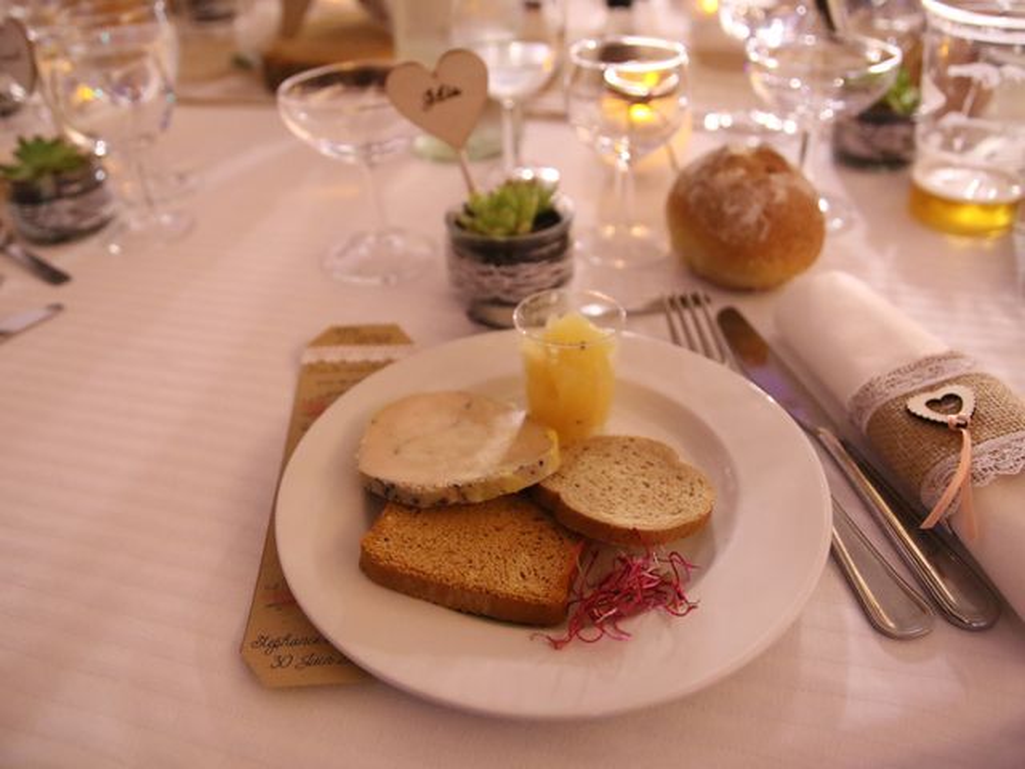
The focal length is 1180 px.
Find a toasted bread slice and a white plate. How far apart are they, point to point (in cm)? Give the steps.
Toasted bread slice: at (476, 558), depth ~ 52.4 cm
White plate: at (511, 659), depth ~ 48.0 cm
Offset in the image plane ~ 3.8 cm
Depth offset = 52.4 - 48.0 = 4.4 cm
Distance = sqrt(offset in the image plane**2 + depth offset**2) = sqrt(3.8**2 + 4.4**2) = 5.8 cm
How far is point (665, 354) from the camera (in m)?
0.65
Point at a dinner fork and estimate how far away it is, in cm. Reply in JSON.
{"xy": [846, 532], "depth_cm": 54.6}
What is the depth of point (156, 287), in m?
0.81
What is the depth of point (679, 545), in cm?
55.1
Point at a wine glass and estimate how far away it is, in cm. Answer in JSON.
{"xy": [625, 127], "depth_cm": 76.9}
